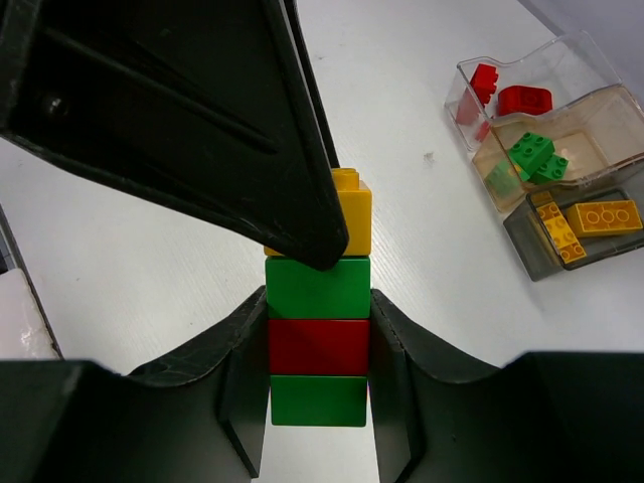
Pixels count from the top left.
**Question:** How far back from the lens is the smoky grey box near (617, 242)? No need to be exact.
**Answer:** I'd estimate 418 millimeters.

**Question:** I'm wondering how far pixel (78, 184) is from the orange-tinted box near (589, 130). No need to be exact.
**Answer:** Close to 594 millimeters.

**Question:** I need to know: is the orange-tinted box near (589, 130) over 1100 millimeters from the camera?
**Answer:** Nope.

